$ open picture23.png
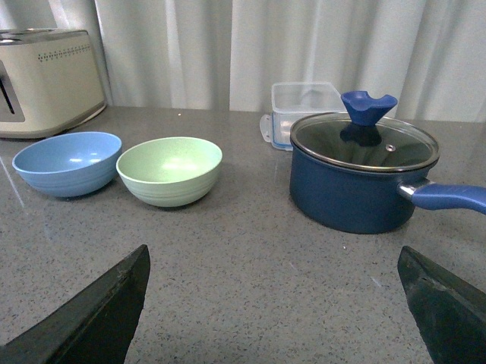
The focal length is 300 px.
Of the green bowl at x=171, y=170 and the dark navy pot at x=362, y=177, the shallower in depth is the dark navy pot.
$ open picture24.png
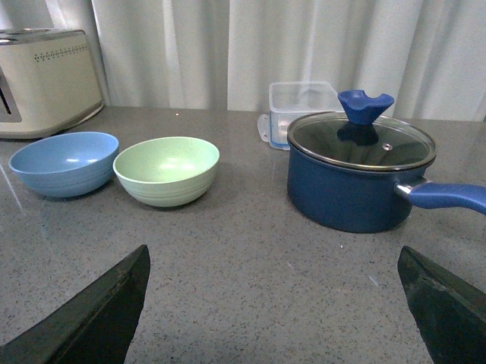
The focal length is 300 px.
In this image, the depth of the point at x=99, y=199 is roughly 40.9 cm.
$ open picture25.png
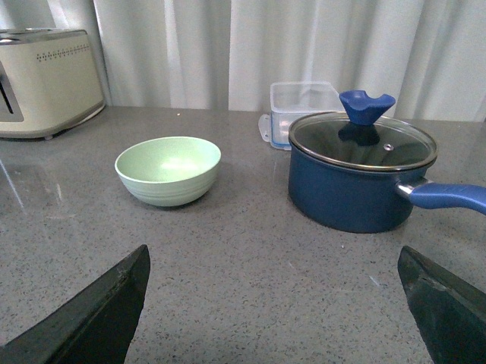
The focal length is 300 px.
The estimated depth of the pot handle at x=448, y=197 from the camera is 26.0 cm.
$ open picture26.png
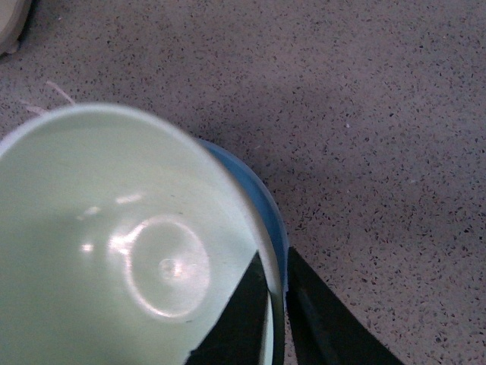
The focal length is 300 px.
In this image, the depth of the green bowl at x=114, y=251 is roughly 15.3 cm.
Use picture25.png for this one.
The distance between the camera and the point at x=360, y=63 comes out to 67.2 cm.
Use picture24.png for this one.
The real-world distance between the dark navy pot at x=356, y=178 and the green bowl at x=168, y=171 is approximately 26.4 cm.
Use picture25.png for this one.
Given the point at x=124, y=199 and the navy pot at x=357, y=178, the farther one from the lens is the point at x=124, y=199.
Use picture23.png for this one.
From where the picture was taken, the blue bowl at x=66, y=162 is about 45.5 cm away.
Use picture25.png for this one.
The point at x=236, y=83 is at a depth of 71.5 cm.
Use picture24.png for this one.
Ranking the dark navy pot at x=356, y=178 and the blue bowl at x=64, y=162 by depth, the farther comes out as the blue bowl.
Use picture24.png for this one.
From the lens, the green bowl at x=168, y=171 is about 44.2 cm away.
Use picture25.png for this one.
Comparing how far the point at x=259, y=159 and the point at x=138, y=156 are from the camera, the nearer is the point at x=138, y=156.
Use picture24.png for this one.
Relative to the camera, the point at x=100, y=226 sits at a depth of 36.0 cm.
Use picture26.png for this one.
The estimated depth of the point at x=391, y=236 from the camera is 18.9 cm.
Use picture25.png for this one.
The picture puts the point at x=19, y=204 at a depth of 40.3 cm.
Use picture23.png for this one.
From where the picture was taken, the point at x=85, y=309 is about 6.9 cm away.
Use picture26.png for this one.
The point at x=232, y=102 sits 21.3 cm from the camera.
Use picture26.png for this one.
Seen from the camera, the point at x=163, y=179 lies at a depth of 13.7 cm.
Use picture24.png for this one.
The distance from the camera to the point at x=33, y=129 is 55.8 cm.
